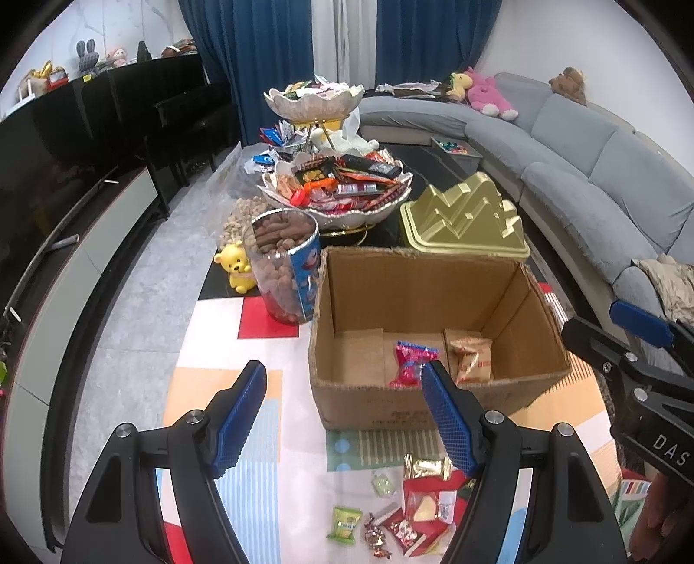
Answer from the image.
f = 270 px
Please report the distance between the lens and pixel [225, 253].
About 390 mm.
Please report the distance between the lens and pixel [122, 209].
About 935 mm.
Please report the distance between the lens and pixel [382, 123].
About 1497 mm.
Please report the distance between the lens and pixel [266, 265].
About 303 mm.
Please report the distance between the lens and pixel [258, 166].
About 606 mm.
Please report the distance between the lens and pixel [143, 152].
About 1071 mm.
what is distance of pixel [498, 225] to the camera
About 326 mm.
